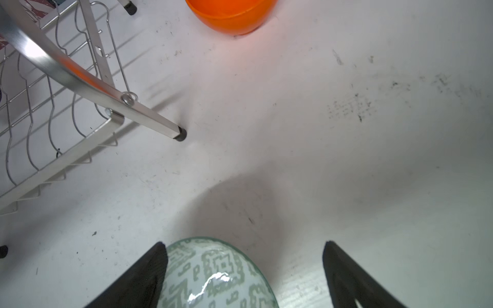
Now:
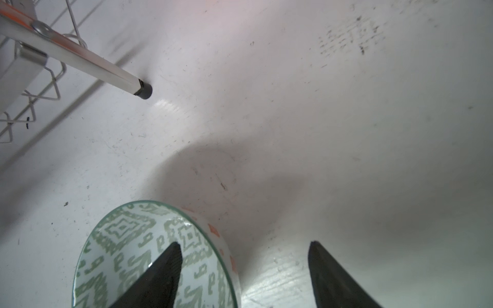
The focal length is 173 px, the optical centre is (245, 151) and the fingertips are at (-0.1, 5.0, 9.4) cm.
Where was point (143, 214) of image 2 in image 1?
[191, 247]
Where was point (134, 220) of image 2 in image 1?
[181, 252]
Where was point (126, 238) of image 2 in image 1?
[171, 268]
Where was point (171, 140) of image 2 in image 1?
[203, 178]
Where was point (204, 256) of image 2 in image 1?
[235, 283]
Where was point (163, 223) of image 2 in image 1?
[201, 254]
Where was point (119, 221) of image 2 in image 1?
[172, 253]
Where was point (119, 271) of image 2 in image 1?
[162, 298]
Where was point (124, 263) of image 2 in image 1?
[166, 291]
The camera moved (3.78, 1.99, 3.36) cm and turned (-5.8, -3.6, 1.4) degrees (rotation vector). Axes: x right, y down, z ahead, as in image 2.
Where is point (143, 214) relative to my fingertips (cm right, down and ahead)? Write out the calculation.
In image 1: (191, 247)
Lens distortion: small
Without the rotation = (191, 247) rotated by (5.8, 3.6, -1.4) degrees = (207, 225)
Parallax in x = 207 - 143 = 64 px
Pixels from centre = 207 - 245 = -38 px
Depth = (focal length * move right - pixels from centre * move ahead) / parallax = (173 * 3.78 - (-38) * 3.36) / 64 = (653.94 - (-127.68)) / 64 = 781.62 / 64 = 12.2 cm
Right of the camera ~ -7.2 cm
Down from the camera ~ 4.1 cm
From the fingertips = (right, down, depth) - fingertips = (-7.2, 4.1, 12.2) - (-0.1, 5.0, 9.4) = (-7.1, -0.9, 2.8) cm
Would the fingertips close on that exact spot? no
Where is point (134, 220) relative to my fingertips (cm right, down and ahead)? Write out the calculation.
In image 1: (181, 252)
Lens distortion: small
Without the rotation = (181, 252) rotated by (5.8, 3.6, -1.4) degrees = (198, 229)
Parallax in x = 198 - 134 = 64 px
Pixels from centre = 198 - 245 = -47 px
Depth = (focal length * move right - pixels from centre * move ahead) / parallax = (173 * 3.78 - (-47) * 3.36) / 64 = (653.94 - (-157.92)) / 64 = 811.86 / 64 = 12.7 cm
Right of the camera ~ -8.2 cm
Down from the camera ~ 4.8 cm
From the fingertips = (right, down, depth) - fingertips = (-8.2, 4.8, 12.7) - (-0.1, 5.0, 9.4) = (-8.1, -0.2, 3.3) cm
Would the fingertips close on that exact spot? no
